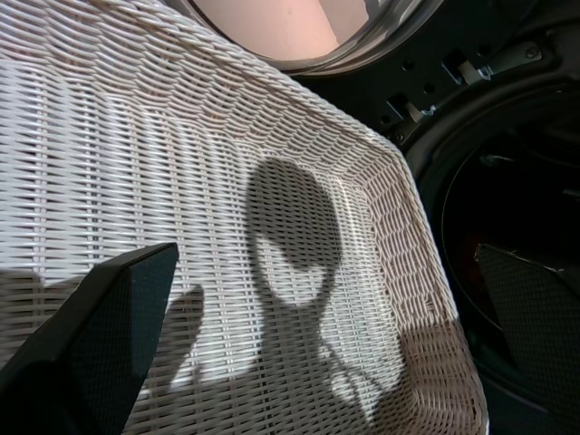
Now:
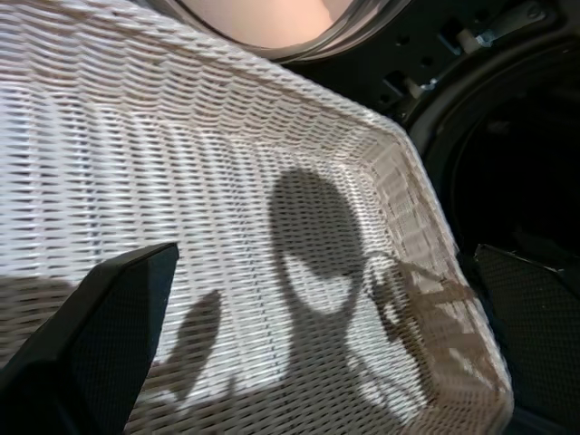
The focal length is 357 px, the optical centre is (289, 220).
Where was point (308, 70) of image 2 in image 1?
[315, 84]
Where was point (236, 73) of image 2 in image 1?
[247, 79]
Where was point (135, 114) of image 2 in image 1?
[145, 108]
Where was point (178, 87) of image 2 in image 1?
[189, 86]
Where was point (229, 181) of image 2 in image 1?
[230, 183]
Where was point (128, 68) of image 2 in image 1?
[144, 62]
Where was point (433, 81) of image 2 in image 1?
[433, 107]
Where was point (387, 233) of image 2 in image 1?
[377, 250]
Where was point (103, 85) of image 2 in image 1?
[117, 76]
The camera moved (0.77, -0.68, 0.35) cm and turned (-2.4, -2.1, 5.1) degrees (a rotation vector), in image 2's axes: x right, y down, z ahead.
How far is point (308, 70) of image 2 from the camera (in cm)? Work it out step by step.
In image 1: (315, 84)
Lens distortion: small
Without the rotation = (315, 84) rotated by (2.4, 2.1, -5.1) degrees = (316, 64)
Disparity in x = 316 - 308 = 8 px, too small to triangulate
Depth: about 36.3 cm
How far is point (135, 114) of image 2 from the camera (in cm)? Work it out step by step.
In image 1: (145, 108)
Lens distortion: small
Without the rotation = (145, 108) rotated by (2.4, 2.1, -5.1) degrees = (148, 106)
Disparity in x = 148 - 135 = 13 px
Pixels from centre = 148 - 289 = -141 px
Depth = (focal length * move right - pixels from centre * move ahead) / disparity = (357 * 0.77 - (-141) * 0.35) / 13 = (274.89 - (-49.35)) / 13 = 324.24 / 13 = 24.9 cm
